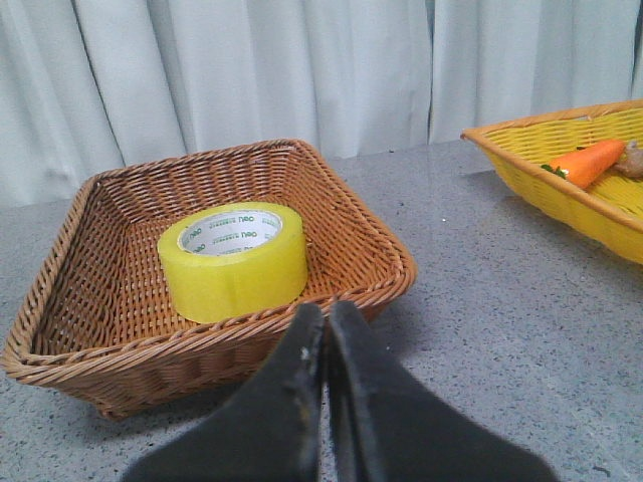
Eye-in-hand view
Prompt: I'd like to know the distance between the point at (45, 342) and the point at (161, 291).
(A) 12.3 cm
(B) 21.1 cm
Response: A

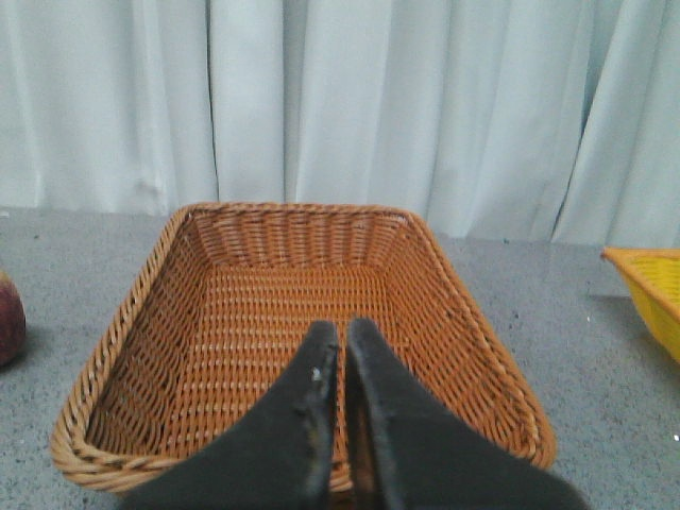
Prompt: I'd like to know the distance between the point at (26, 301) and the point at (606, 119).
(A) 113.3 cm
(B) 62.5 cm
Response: B

